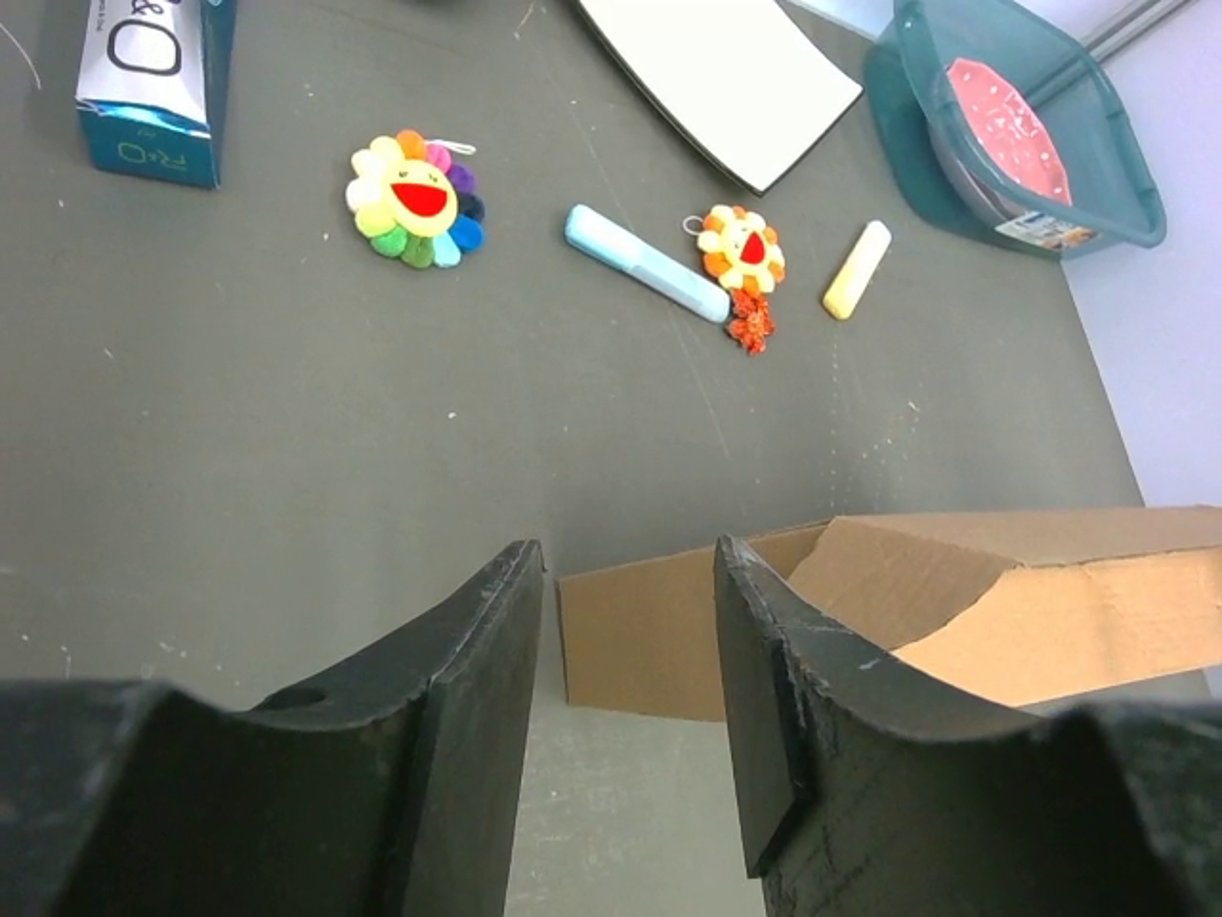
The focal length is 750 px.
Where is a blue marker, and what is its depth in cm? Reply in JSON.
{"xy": [592, 234], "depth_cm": 43.4}
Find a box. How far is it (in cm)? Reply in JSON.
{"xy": [155, 62], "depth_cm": 29.6}
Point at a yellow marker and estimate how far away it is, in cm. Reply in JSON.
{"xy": [842, 297], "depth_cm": 54.6}
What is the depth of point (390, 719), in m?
0.061
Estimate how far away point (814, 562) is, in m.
0.226
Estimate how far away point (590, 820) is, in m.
0.344
